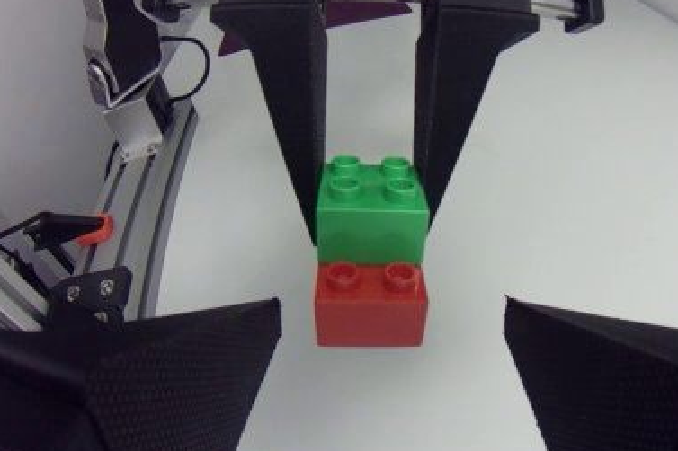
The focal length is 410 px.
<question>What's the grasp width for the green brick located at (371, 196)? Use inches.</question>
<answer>Around 1.2 inches.</answer>
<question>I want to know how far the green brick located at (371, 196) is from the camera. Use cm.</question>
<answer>Around 11.8 centimetres.</answer>
